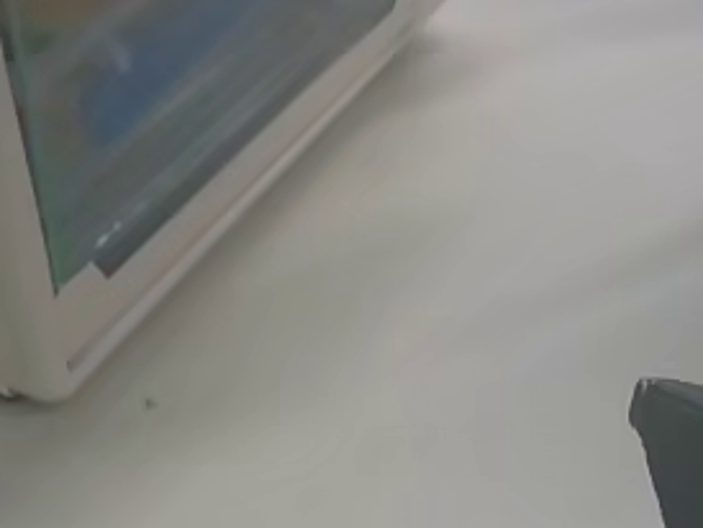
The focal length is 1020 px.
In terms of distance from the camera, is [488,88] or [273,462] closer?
[273,462]

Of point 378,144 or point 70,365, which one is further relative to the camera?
point 378,144

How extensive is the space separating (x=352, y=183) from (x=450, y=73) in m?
0.090

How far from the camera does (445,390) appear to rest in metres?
0.325

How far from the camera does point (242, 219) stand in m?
0.388

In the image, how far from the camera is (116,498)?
0.288 metres

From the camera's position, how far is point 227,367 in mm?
330

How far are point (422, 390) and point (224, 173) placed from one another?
9.9cm

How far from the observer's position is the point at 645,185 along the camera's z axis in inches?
15.91

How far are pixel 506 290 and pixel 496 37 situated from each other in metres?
0.172

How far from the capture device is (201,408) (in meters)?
0.316

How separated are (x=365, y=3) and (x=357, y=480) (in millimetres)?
194

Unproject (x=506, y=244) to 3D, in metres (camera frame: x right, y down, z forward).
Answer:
(0.055, -0.006, 0.378)

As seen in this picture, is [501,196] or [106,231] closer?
[106,231]

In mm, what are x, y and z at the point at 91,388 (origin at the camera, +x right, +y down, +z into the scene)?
(-85, 40, 321)

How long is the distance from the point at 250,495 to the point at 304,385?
4.6 cm

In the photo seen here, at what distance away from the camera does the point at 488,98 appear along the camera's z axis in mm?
451

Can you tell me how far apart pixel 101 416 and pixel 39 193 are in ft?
0.281

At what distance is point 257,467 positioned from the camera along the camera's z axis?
0.299 m

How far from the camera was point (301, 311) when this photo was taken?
1.150ft

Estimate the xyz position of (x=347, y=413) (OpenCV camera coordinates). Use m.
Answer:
(-0.002, 0.047, 0.316)
